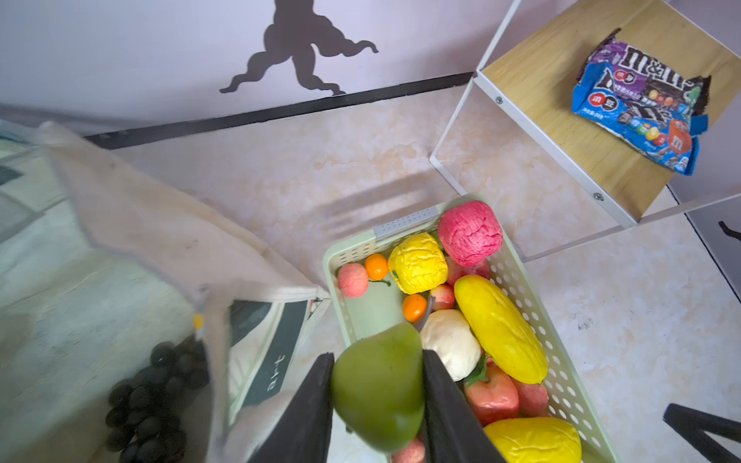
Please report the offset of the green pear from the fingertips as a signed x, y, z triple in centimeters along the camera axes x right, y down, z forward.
0.1, -0.8, -1.5
